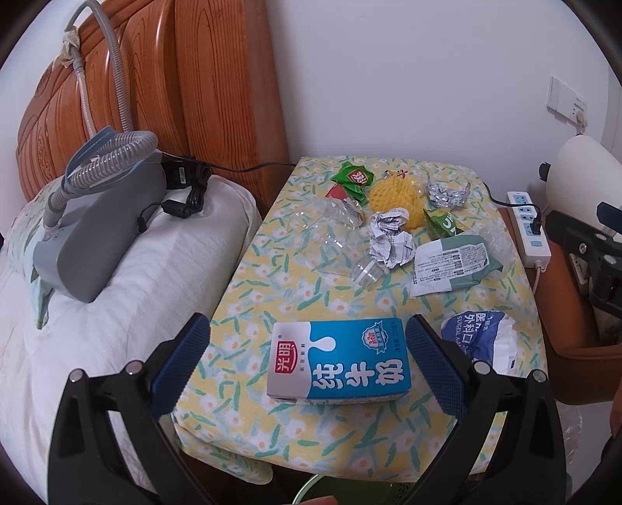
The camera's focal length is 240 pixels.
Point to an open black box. I don't see the open black box anywhere in the frame.
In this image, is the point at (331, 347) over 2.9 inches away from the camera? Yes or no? yes
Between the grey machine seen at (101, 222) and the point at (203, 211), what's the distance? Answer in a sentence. Measured point to point, the grey machine seen at (101, 222) and the point at (203, 211) are 5.8 inches apart.
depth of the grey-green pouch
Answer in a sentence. The estimated depth of the grey-green pouch from the camera is 8.5 inches.
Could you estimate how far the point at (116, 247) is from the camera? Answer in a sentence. The range from the camera to the point at (116, 247) is 9.7 inches.
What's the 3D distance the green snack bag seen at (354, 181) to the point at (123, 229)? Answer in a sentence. The straight-line distance between the green snack bag seen at (354, 181) and the point at (123, 229) is 13.3 inches.
